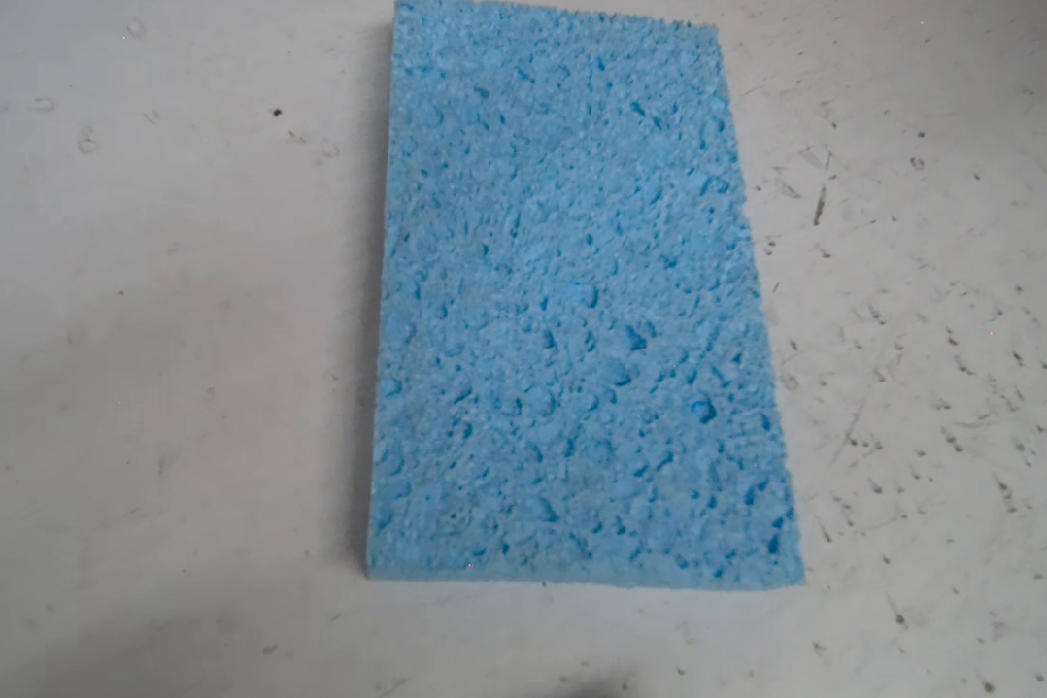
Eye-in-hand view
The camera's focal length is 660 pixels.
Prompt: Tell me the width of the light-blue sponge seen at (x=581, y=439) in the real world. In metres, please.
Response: Something like 0.074m.

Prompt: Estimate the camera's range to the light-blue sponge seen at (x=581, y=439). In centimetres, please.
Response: The camera is 11.8cm from the light-blue sponge seen at (x=581, y=439).

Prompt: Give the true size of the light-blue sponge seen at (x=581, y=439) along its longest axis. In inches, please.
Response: Roughly 4.6in.

